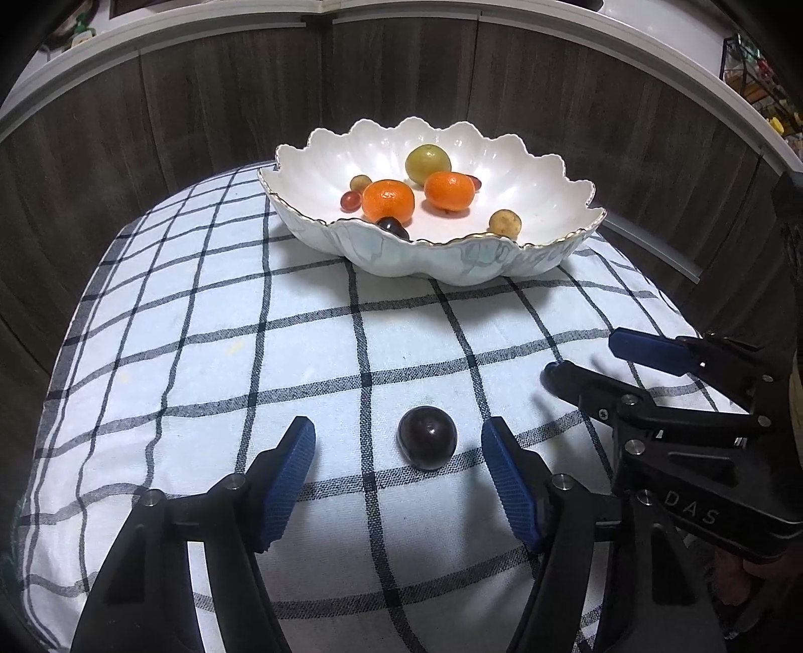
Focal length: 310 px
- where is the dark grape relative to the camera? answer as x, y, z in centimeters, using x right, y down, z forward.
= (1.2, 4.0, 12.2)
